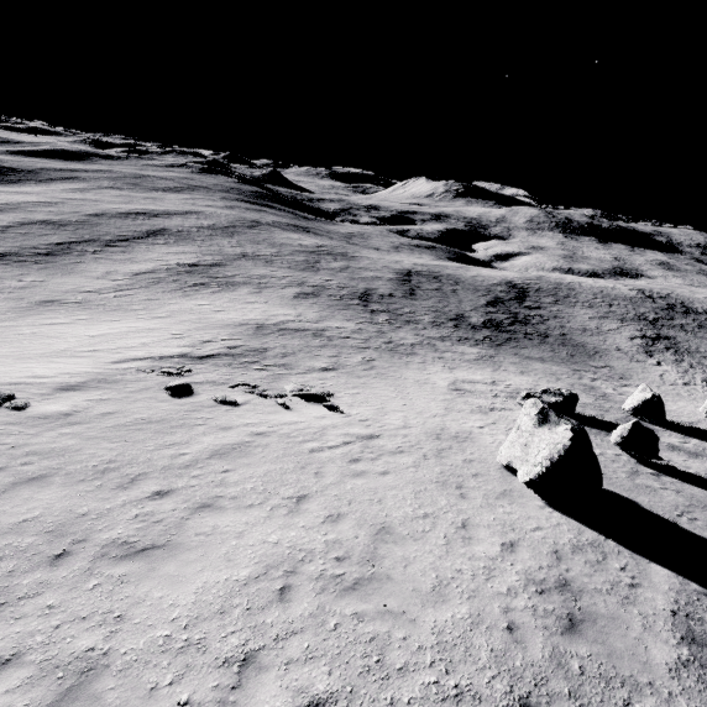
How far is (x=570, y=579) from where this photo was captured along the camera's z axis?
8.49 meters

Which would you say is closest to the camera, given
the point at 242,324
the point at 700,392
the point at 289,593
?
the point at 289,593

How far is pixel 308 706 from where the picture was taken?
5.40 m

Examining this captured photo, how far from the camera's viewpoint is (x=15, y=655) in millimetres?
5502

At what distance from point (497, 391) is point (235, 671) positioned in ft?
75.5

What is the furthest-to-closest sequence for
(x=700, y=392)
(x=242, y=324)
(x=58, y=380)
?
(x=700, y=392)
(x=242, y=324)
(x=58, y=380)

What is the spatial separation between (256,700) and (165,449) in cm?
772

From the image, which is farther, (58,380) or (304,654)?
(58,380)

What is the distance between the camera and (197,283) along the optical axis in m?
46.0

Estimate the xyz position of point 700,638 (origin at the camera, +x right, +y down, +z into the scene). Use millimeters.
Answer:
(6667, 5472, 7556)

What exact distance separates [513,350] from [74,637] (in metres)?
41.1

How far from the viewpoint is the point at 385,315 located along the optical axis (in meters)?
43.3

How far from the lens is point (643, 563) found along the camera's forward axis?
9.41 meters

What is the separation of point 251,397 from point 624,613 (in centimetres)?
1422

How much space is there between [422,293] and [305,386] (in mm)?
37828

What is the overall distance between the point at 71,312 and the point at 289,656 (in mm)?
36614

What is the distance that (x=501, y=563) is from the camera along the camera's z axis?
8618 millimetres

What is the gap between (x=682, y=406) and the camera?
3225 cm

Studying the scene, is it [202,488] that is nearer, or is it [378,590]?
[378,590]

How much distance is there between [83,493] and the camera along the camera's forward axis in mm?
9065

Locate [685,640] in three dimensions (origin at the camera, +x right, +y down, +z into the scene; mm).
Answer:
(6283, 5435, 7442)

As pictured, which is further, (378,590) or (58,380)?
(58,380)

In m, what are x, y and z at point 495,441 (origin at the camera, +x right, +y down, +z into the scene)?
(5.65, 3.52, 15.72)
